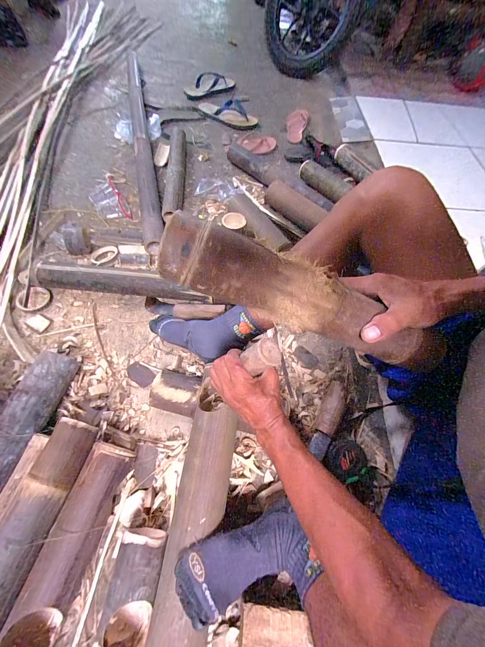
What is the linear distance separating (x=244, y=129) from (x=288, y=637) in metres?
1.50

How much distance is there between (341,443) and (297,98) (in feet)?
5.10

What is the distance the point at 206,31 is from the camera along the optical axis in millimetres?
1707

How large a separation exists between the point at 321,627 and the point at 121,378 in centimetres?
50.4

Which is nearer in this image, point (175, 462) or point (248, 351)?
point (248, 351)

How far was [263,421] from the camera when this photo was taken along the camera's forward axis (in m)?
0.39

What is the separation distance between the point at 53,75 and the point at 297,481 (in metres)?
1.76

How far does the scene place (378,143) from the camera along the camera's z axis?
3.487ft

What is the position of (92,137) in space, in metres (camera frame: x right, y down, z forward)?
(-0.595, -0.740, 1.037)

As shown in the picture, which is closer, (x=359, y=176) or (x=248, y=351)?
(x=248, y=351)

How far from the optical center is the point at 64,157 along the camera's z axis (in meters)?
0.93

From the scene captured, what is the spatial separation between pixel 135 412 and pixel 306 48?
198.9cm

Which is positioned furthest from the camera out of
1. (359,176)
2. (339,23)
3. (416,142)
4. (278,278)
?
(339,23)

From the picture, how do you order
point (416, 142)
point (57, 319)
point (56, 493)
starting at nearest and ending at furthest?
point (56, 493), point (57, 319), point (416, 142)

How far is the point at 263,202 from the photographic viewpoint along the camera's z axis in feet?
3.01

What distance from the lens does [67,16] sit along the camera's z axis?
1.49 metres

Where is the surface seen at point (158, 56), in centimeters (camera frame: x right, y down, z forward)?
(-46.1, -146.3, 143.0)

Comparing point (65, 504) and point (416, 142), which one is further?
point (416, 142)

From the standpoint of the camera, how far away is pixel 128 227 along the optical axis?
0.81 meters

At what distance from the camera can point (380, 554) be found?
0.26m

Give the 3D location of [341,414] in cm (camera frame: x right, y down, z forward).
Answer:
(20.8, 19.0, 54.6)

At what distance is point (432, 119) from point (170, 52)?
143.3cm

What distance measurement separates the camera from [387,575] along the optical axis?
24.0cm
